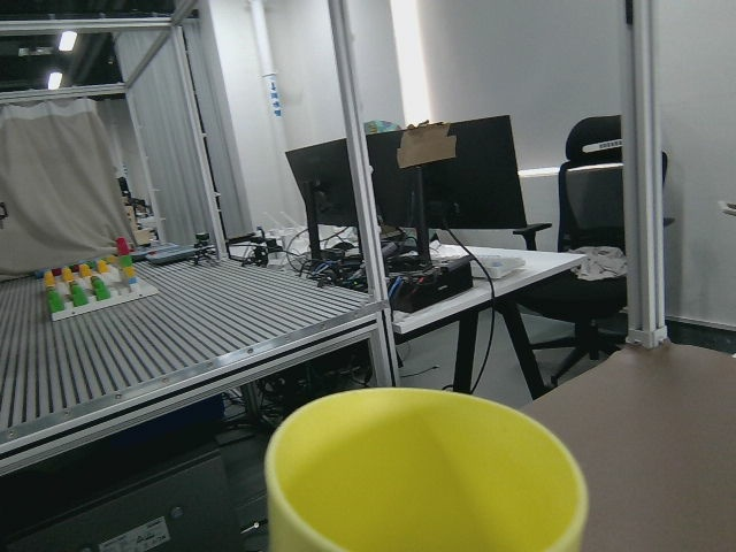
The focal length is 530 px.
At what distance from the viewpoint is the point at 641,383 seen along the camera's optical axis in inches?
27.26

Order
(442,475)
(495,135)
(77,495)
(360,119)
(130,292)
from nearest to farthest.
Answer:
(442,475) → (360,119) → (77,495) → (495,135) → (130,292)

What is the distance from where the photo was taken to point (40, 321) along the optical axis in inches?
64.03

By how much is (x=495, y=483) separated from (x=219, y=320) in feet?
4.16

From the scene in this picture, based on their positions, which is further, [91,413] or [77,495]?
[77,495]

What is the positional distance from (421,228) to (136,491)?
98.9cm

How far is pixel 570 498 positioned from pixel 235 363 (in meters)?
0.95

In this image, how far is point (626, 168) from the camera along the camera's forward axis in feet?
2.58

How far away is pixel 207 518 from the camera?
51.12 inches

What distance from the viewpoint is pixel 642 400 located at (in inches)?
25.60

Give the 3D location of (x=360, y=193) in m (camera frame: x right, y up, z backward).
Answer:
(-0.016, 0.166, -1.038)

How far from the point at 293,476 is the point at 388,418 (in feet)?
0.11

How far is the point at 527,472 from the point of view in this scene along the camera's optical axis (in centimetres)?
13.5

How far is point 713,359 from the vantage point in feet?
2.36

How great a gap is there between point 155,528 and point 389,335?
70.5 cm

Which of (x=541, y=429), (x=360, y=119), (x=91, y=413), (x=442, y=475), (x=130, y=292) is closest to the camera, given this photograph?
(x=541, y=429)

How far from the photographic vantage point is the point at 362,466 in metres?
0.15

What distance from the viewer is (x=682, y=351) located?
76.1 centimetres

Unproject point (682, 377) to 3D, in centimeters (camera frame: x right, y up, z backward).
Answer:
(40.5, -12.7, -68.8)

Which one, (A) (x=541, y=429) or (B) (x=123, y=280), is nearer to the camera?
(A) (x=541, y=429)

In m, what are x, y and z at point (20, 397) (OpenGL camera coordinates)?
(-0.656, -0.223, -1.003)

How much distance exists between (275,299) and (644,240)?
963mm

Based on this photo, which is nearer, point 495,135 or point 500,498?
point 500,498
